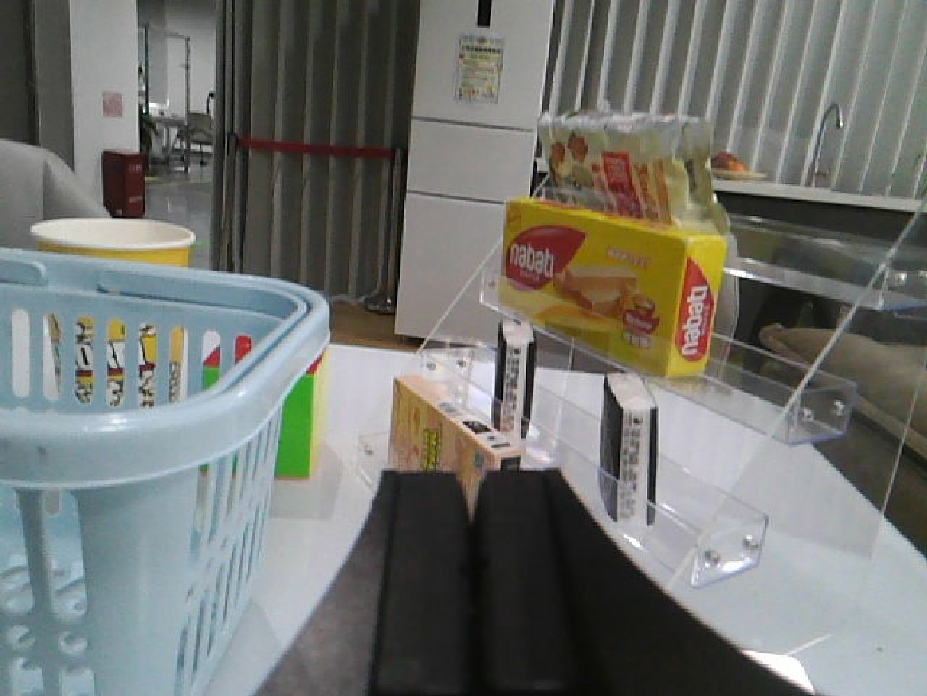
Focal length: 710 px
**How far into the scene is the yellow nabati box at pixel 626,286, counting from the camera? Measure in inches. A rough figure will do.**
19

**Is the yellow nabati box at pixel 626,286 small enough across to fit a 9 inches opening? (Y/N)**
Y

